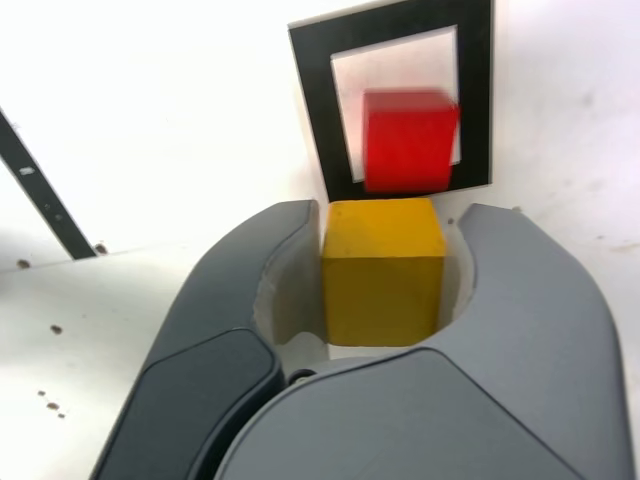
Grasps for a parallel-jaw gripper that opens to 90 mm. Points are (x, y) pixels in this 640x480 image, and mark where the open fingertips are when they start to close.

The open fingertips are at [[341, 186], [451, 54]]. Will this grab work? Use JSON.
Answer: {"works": true}

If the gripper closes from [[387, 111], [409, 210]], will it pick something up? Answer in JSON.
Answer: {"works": false, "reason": "finger_hits_object"}

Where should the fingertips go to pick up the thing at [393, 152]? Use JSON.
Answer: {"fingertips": [[341, 138], [460, 131]]}

